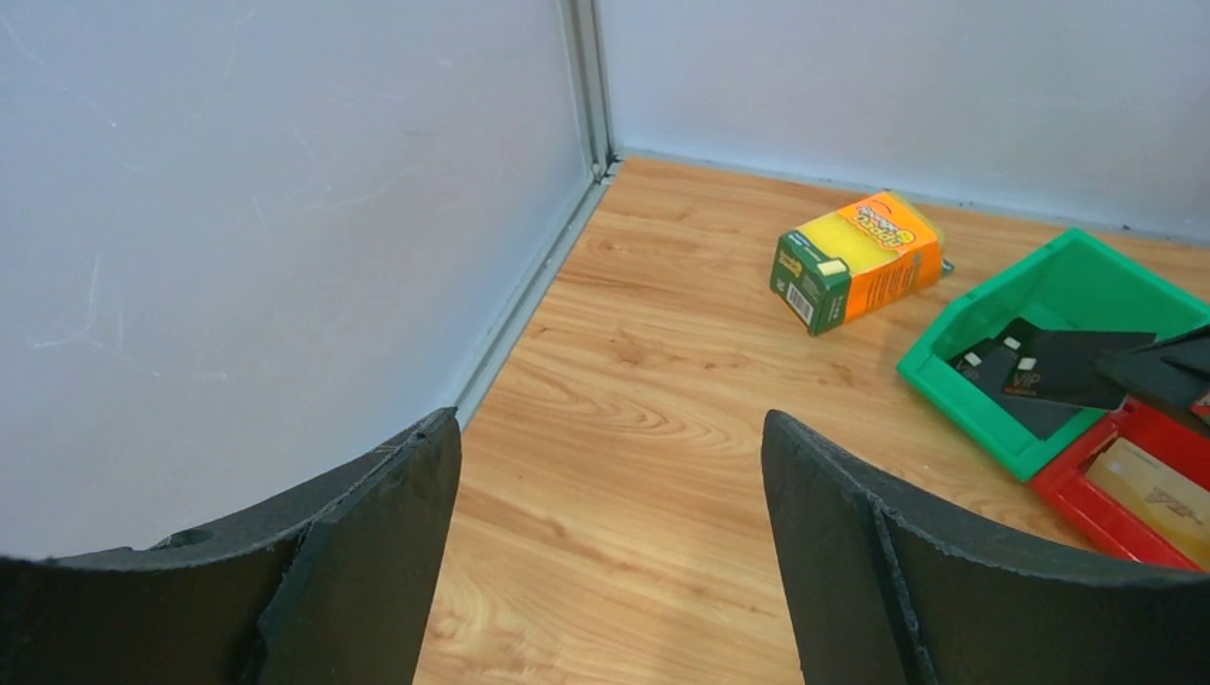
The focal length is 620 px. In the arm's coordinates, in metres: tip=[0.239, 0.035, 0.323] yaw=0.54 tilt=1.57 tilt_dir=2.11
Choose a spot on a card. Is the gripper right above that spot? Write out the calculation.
Card: pixel (1056, 377)
Going straight down, the gripper lands at: (660, 682)
Gap right in the picture: about 0.273 m
Gap up in the picture: about 0.160 m
Picture right, in the arm's axes = (cos(yaw), sin(yaw)) = (cos(0.54), sin(0.54)) = (0.858, 0.514)
Picture up, in the arm's axes = (-sin(yaw), cos(yaw)) = (-0.514, 0.858)
Move = gap right * picture right + gap up * picture up = 0.273 * (0.858, 0.514) + 0.160 * (-0.514, 0.858) = (0.152, 0.278) m
Goal = tip + move = (0.239, 0.035) + (0.152, 0.278) = (0.391, 0.313) m
Distance to move = sqrt(0.152^2 + 0.278^2) = 0.317 m
Lined up (within 0.02 m)? 0.317 >= 0.02, so no
